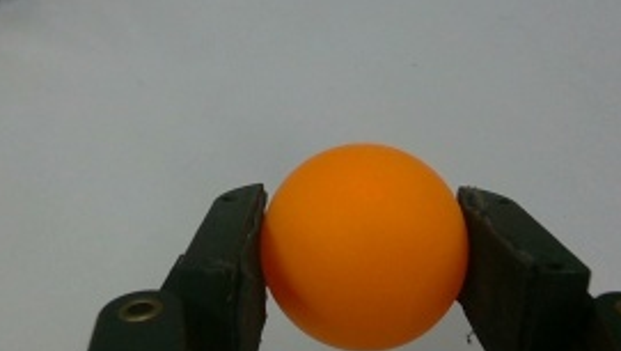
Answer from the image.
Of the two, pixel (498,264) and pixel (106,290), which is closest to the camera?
Measured from the camera, the closer of pixel (498,264) and pixel (106,290) is pixel (498,264).
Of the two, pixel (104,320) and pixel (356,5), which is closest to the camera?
Measured from the camera, the closer of pixel (104,320) and pixel (356,5) is pixel (104,320).
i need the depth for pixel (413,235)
Pixel (413,235) sits 7.7 centimetres from the camera.
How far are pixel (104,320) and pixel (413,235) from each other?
Going straight from pixel (104,320) to pixel (413,235) covers 4.6 centimetres.
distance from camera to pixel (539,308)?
Pixel (539,308) appears at a camera distance of 6.9 centimetres.
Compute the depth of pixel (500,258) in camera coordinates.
From where the picture was taken, pixel (500,258) is about 7.7 centimetres away.
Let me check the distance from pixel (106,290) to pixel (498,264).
Measured point to point, pixel (106,290) and pixel (498,264) are 15.2 centimetres apart.
